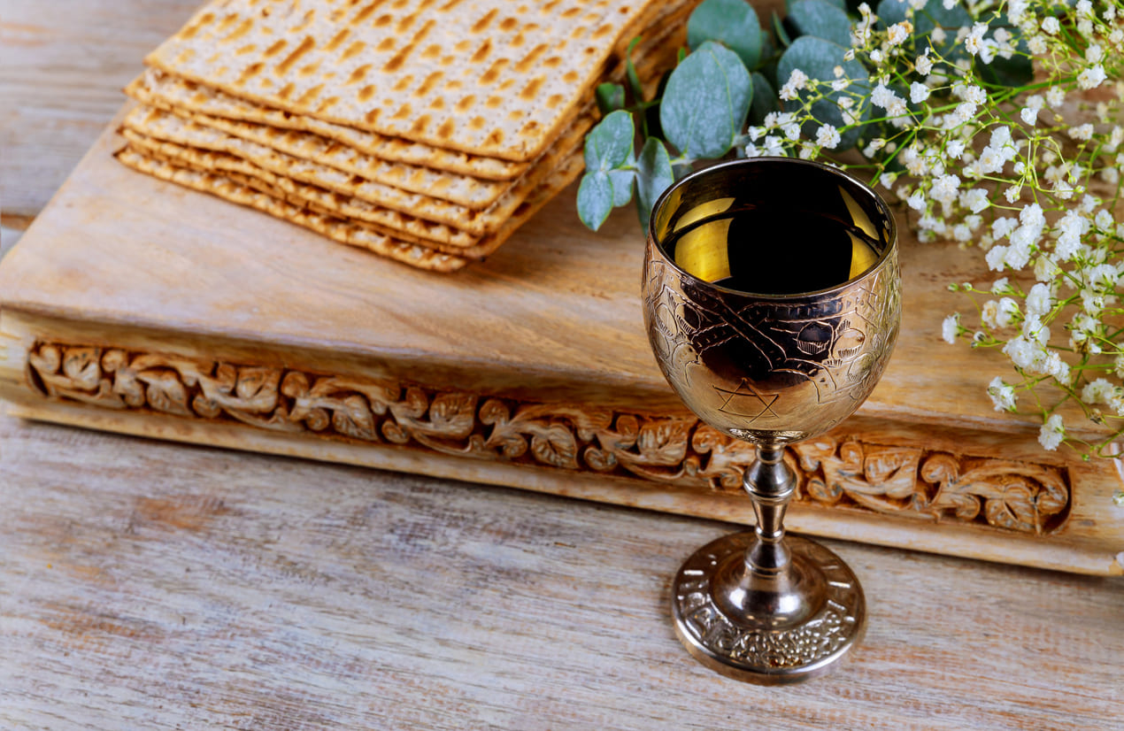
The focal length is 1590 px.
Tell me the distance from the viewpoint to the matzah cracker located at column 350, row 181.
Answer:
About 0.579 metres from the camera.
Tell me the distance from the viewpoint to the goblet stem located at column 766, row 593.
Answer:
About 0.513 metres from the camera.
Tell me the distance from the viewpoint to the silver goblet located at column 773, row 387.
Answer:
About 0.441 metres from the camera.
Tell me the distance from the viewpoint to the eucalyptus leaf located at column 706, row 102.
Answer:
About 0.558 metres from the camera.
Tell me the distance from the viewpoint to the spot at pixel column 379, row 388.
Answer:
About 0.553 metres from the camera.
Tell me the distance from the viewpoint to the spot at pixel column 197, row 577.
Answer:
About 0.537 metres from the camera.
